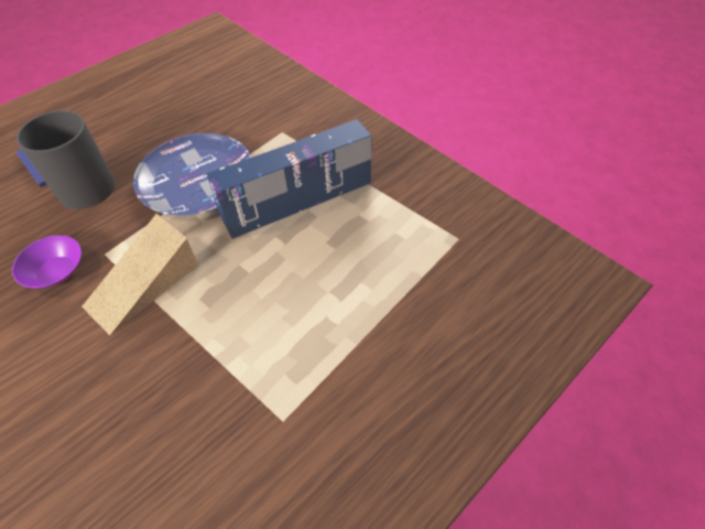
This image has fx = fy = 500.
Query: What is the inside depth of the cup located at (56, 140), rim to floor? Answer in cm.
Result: 12 cm.
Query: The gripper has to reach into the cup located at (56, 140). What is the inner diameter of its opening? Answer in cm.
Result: 9 cm.
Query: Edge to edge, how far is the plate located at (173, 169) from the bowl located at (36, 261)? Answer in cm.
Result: 11 cm.
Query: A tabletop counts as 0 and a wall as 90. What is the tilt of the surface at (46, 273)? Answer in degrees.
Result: 0 deg.
